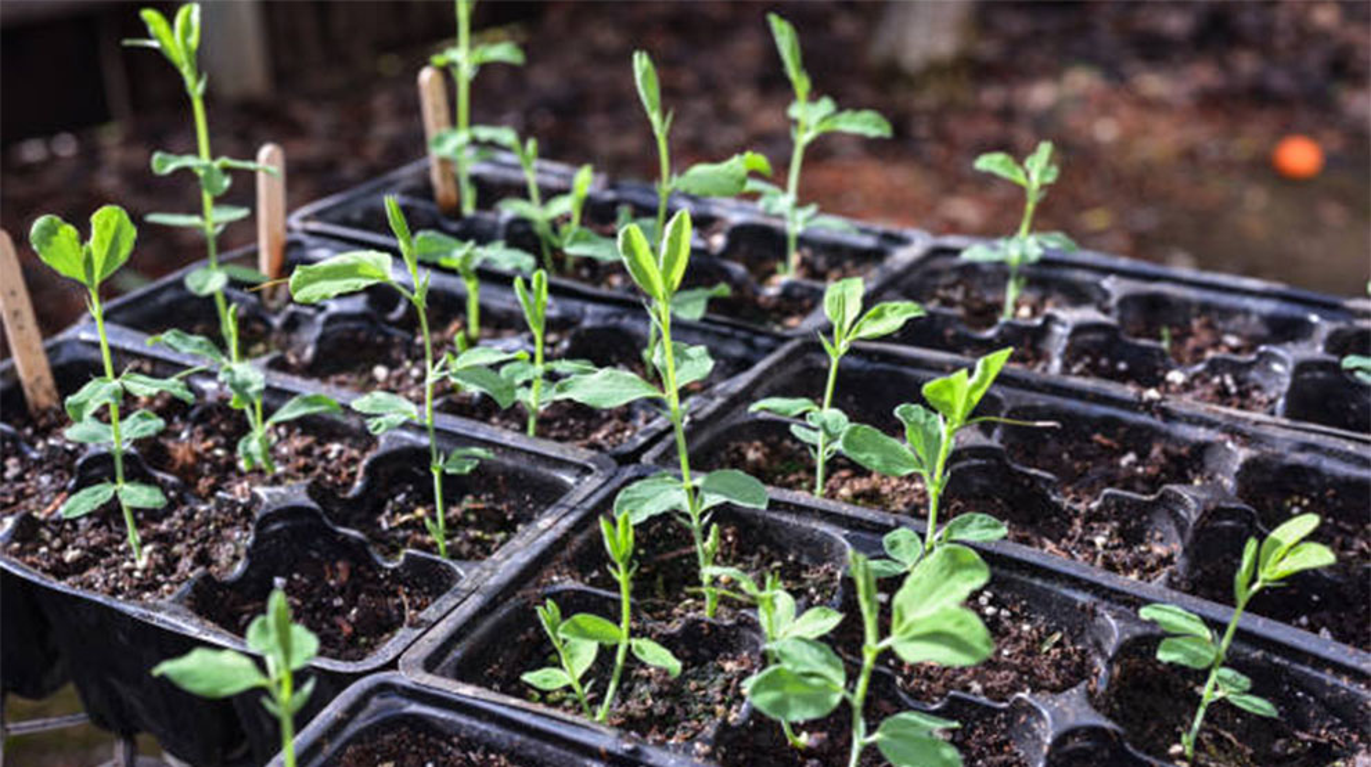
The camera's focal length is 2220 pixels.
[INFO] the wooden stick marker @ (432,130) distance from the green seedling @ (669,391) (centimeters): 29.4
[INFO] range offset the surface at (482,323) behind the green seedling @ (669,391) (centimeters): 22.0
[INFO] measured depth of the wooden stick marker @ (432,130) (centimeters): 95.3
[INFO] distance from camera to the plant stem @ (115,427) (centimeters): 75.4
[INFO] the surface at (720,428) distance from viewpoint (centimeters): 81.2
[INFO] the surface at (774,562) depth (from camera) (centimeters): 75.9
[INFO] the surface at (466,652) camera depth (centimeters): 69.8
